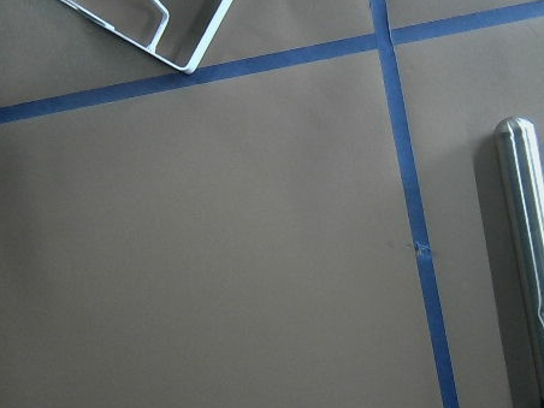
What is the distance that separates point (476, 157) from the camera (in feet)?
1.107

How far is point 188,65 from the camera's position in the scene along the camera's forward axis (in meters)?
0.341

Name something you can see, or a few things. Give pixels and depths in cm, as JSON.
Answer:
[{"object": "steel muddler", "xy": [543, 302], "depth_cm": 32.0}]

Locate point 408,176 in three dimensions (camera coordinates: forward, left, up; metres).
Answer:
(0.342, -0.085, 0.017)

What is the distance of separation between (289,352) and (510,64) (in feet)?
0.741

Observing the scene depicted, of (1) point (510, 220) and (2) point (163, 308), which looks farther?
(2) point (163, 308)

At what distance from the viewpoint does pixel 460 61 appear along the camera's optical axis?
335mm

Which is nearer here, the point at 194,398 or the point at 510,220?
the point at 510,220

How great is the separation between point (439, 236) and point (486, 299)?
0.049 m

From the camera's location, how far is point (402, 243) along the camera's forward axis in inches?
13.58

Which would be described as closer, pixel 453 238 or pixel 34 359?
pixel 453 238

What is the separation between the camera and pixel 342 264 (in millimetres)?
349

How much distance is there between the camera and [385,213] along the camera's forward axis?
0.345 metres

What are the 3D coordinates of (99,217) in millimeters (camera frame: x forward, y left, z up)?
(363, 108, -8)

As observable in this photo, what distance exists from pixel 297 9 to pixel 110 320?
0.749 ft

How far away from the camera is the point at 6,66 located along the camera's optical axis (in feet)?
1.191

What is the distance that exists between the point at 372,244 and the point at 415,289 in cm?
3.9

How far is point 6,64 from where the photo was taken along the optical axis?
14.29 inches
